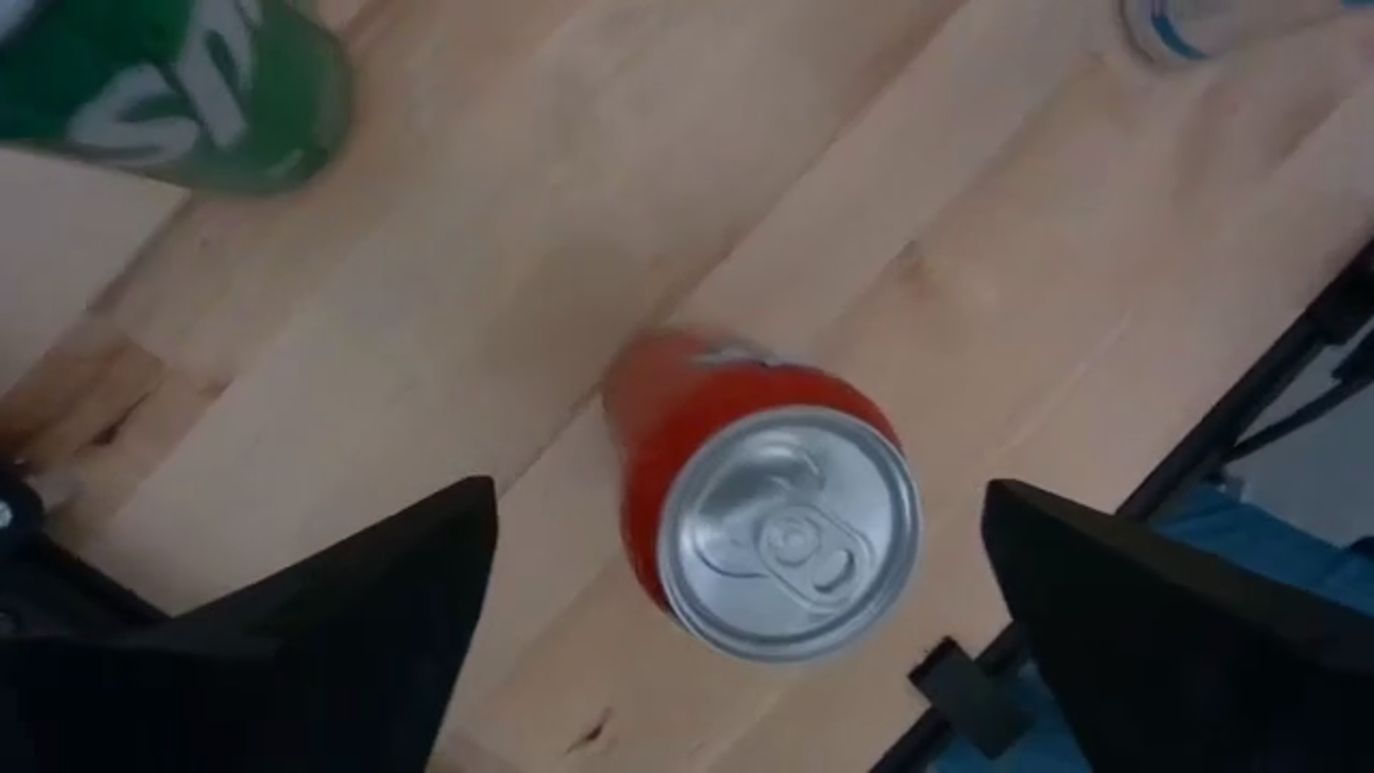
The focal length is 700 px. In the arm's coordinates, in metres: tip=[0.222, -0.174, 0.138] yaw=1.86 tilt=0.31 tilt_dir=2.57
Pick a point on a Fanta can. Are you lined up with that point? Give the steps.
Fanta can: at (756, 492)
Spot straight below the gripper: (714, 475)
Error right in the picture ~ 0.008 m
Error up in the picture ~ -0.004 m
Picture right, in the arm's axes = (cos(yaw), sin(yaw)) = (cos(1.86), sin(1.86)) = (-0.285, 0.958)
Picture up, in the arm's axes = (-sin(yaw), cos(yaw)) = (-0.958, -0.285)
Move = error right * picture right + error up * picture up = 0.008 * (-0.285, 0.958) + (-0.004) * (-0.958, -0.285) = (0.002, 0.009) m
Goal = tip + move = (0.222, -0.174) + (0.002, 0.009) = (0.224, -0.165) m
Distance to move = sqrt(0.002**2 + 0.009**2) = 0.009 m
Lined up (within 0.02 m)? 0.009 < 0.02, so yes
